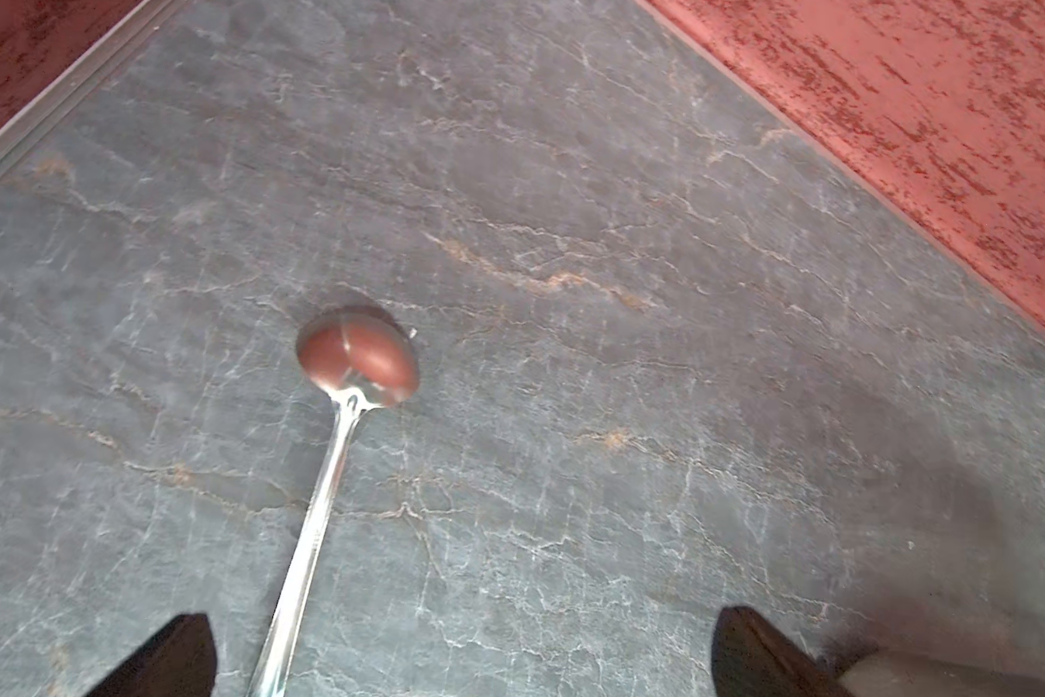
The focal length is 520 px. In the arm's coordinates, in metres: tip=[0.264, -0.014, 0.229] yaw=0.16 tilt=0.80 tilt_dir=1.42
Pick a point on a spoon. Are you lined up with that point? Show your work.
Spoon: pixel (357, 360)
Going straight down, the gripper lands at: (347, 545)
Error right in the image ~ -0.003 m
Error up in the image ~ 0.093 m
Image right, in the arm's axes = (cos(yaw), sin(yaw)) = (cos(0.16), sin(0.16)) = (0.987, 0.159)
Image up, in the arm's axes = (-sin(yaw), cos(yaw)) = (-0.159, 0.987)
Move = error right * image right + error up * image up = -0.003 * (0.987, 0.159) + 0.093 * (-0.159, 0.987) = (-0.018, 0.091) m
Goal = tip + move = (0.264, -0.014) + (-0.018, 0.091) = (0.246, 0.077) m
Length of the move = sqrt((-0.018)**2 + 0.091**2) = 0.093 m
Lined up (within 0.02 m)? 0.093 >= 0.02, so no
